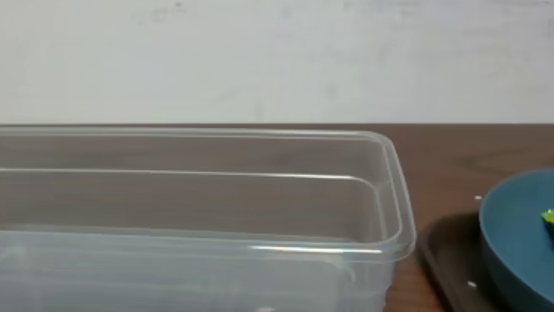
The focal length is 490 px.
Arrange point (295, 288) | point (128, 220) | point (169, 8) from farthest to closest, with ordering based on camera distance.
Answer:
point (169, 8), point (128, 220), point (295, 288)

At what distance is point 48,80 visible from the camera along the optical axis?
0.606 m

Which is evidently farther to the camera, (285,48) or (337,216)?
(285,48)

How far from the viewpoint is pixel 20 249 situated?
0.247m

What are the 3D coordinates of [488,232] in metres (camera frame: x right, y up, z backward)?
(0.148, -0.054, -0.346)

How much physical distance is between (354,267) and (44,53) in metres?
0.514

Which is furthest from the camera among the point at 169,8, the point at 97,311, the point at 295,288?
the point at 169,8

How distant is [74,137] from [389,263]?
25.0cm

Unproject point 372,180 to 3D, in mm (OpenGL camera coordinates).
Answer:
(63, -16, -326)

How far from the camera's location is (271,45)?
0.582 meters

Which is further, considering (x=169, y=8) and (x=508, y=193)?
(x=169, y=8)

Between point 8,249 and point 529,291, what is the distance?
0.292 meters

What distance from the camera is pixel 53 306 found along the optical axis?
271 mm

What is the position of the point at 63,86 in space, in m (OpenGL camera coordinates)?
(-0.268, 0.087, -0.609)

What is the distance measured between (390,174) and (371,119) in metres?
0.347

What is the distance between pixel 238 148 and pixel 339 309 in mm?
143

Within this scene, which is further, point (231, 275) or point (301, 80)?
point (301, 80)

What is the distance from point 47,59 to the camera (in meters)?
0.594

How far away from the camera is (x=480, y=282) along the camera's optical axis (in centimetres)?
35.2

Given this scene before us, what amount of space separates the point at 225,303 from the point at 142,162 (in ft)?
0.486

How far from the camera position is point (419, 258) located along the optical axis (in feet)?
1.249

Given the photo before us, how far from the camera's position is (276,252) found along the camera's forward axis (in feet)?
0.743

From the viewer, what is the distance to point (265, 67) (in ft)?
1.945
